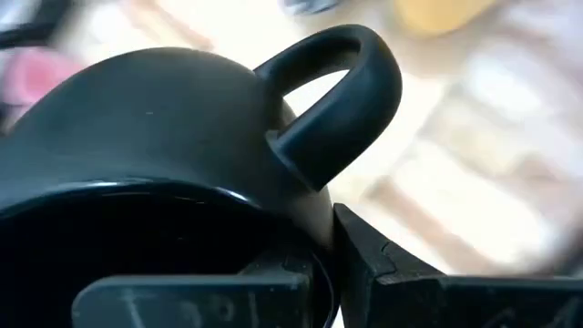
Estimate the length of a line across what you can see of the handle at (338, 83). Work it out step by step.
Physical size: about 4.5 cm
Edges: (270, 144), (384, 43)
Apparent size = sqrt((384 - 270)^2 + (144 - 43)^2) = 152 px
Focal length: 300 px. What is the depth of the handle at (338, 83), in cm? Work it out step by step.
Depth = focal length * physical size / apparent size = 300 * 4.5 / 152 = 8.9 cm
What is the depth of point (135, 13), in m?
0.536
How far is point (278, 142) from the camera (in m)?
0.082
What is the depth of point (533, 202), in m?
0.319
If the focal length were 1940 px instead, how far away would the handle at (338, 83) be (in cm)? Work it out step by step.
Depth = focal length * physical size / apparent size = 1940 * 4.5 / 152 = 57.4 cm
